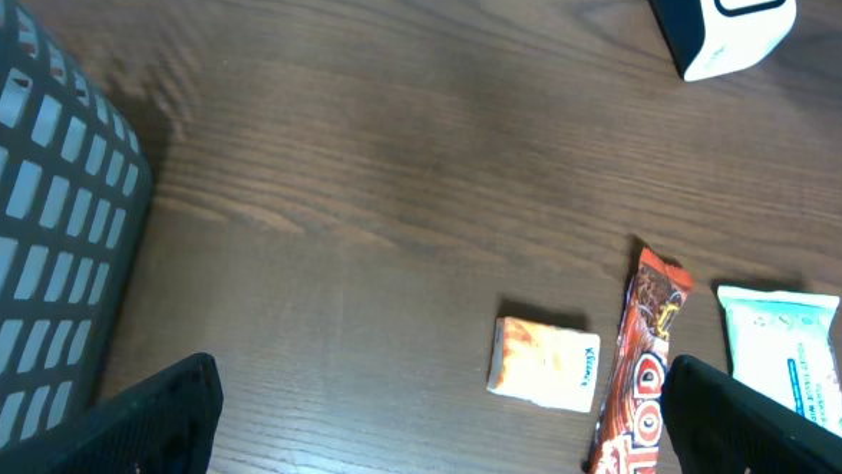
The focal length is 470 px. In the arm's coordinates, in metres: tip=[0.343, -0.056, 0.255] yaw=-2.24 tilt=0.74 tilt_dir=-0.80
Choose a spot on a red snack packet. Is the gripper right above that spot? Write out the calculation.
Red snack packet: at (630, 425)
Going straight down, the gripper lands at: (396, 357)
Gap right in the picture ≈ 0.166 m
Gap up in the picture ≈ -0.046 m
Picture right, in the arm's axes = (cos(yaw), sin(yaw)) = (cos(-2.24), sin(-2.24)) = (-0.620, -0.784)
Picture up, in the arm's axes = (-sin(yaw), cos(yaw)) = (0.784, -0.620)
Move = gap right * picture right + gap up * picture up = 0.166 * (-0.620, -0.784) + (-0.046) * (0.784, -0.620) = (-0.139, -0.102) m
New position = tip + move = (0.343, -0.056) + (-0.139, -0.102) = (0.204, -0.158) m
Distance to move = sqrt((-0.139)^2 + (-0.102)^2) = 0.172 m
Lined up (within 0.02 m)? 0.172 >= 0.02, so no
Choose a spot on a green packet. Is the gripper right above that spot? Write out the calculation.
Green packet: at (783, 359)
Going straight down, the gripper lands at: (396, 357)
Gap right in the picture ≈ 0.289 m
Gap up in the picture ≈ -0.001 m
Picture right, in the arm's axes = (cos(yaw), sin(yaw)) = (cos(-2.24), sin(-2.24)) = (-0.620, -0.784)
Picture up, in the arm's axes = (-sin(yaw), cos(yaw)) = (0.784, -0.620)
Move = gap right * picture right + gap up * picture up = 0.289 * (-0.620, -0.784) + (-0.001) * (0.784, -0.620) = (-0.180, -0.226) m
New position = tip + move = (0.343, -0.056) + (-0.180, -0.226) = (0.163, -0.282) m
Distance to move = sqrt((-0.180)^2 + (-0.226)^2) = 0.289 m
Lined up (within 0.02 m)? 0.289 >= 0.02, so no
